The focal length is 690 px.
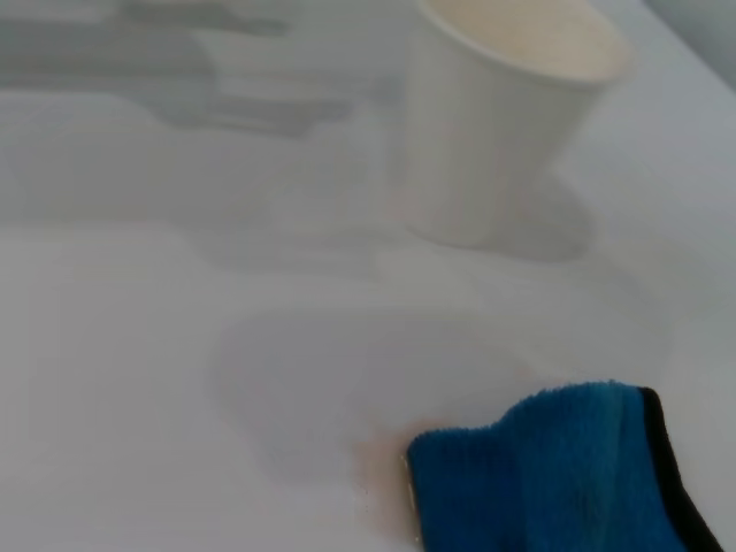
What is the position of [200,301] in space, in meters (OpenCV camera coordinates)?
(-0.058, 0.008, 0.231)

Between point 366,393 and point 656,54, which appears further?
point 656,54

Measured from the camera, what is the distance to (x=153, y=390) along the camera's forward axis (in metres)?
0.21

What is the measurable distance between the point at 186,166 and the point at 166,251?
0.151 ft

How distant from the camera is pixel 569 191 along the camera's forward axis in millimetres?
329

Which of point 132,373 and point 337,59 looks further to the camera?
point 337,59

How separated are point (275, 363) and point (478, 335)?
78 mm

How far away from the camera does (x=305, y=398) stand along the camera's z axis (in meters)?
0.22

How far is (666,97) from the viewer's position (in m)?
0.41

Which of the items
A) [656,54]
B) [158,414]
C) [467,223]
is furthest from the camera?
[656,54]

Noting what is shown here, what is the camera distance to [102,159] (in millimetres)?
262

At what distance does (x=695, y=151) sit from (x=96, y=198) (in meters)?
0.31

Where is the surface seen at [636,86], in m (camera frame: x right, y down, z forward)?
(0.153, -0.112, 0.413)

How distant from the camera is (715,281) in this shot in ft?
1.03

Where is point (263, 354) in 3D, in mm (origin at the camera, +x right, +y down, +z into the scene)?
(-36, 25, 226)

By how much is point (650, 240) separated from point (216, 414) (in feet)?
0.70

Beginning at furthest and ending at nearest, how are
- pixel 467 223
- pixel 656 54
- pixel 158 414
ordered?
pixel 656 54 → pixel 467 223 → pixel 158 414

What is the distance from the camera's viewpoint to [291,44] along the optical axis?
1.152 ft

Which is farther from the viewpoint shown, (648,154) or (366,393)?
(648,154)

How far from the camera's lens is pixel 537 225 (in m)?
0.31

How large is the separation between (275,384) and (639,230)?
19.2cm

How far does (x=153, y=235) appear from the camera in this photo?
243 mm

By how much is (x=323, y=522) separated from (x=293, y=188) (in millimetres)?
132
